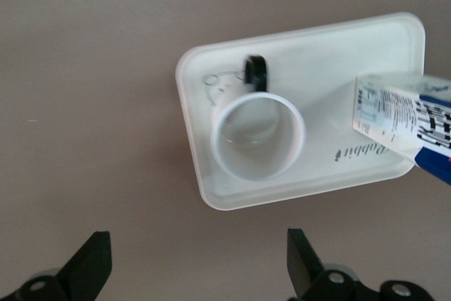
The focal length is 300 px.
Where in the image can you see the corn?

The camera can't see the corn from here.

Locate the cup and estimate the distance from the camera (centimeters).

<257, 138>, 39.4 cm

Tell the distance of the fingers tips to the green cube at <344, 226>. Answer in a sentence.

I can't answer that: there isn't a green cube in the photo.

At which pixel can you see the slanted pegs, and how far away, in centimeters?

No slanted pegs in view, so I can't say.

